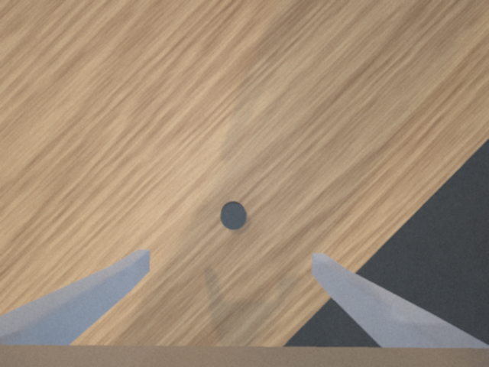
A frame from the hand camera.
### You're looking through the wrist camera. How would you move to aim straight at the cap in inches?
Roughly 0.0 inches right and 0.6 inches up.

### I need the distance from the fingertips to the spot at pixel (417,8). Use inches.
It's 13.7 inches.

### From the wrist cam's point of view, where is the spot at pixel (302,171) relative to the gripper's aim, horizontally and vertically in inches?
It needs 3.1 inches right and 2.4 inches up.

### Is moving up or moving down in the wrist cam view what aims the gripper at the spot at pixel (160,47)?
Head up to aim at the spot at pixel (160,47).

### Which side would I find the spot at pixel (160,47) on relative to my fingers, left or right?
Left!

